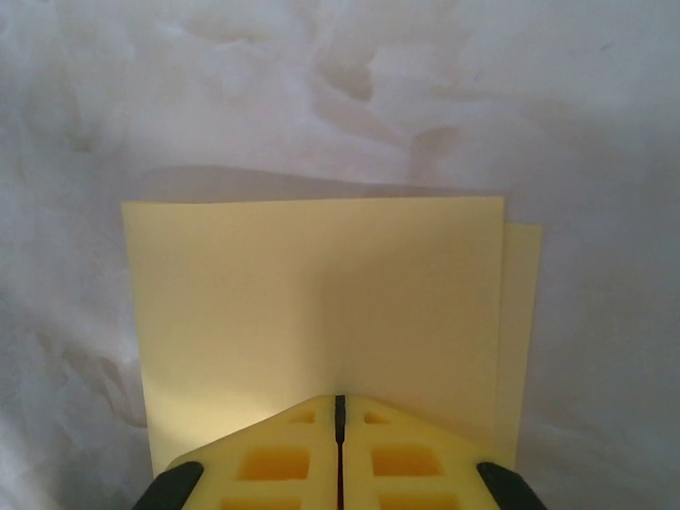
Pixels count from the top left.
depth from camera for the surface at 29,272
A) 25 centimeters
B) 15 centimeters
B
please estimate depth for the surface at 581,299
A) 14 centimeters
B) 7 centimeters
B
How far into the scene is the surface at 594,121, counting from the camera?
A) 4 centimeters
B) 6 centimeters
B
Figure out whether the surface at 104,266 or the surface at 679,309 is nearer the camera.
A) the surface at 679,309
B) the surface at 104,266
A
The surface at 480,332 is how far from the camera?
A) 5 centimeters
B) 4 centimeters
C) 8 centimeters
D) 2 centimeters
C
